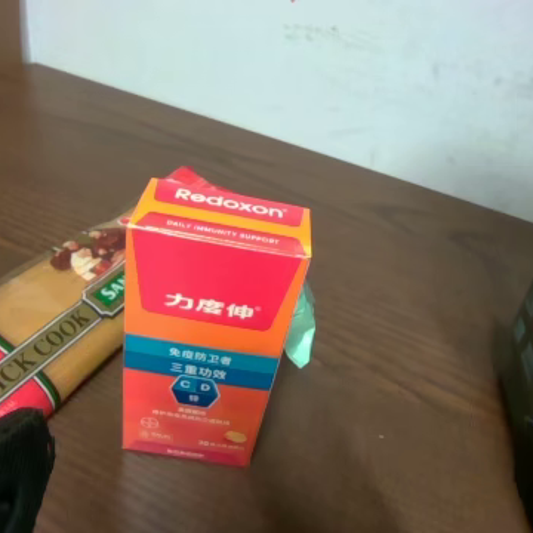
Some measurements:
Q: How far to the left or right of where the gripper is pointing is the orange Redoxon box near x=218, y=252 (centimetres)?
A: 2.3 cm left
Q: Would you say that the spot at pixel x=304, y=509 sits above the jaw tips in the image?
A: no
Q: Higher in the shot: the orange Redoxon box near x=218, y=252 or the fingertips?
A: the orange Redoxon box near x=218, y=252
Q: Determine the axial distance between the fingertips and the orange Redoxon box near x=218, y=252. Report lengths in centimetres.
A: approx. 9.1 cm
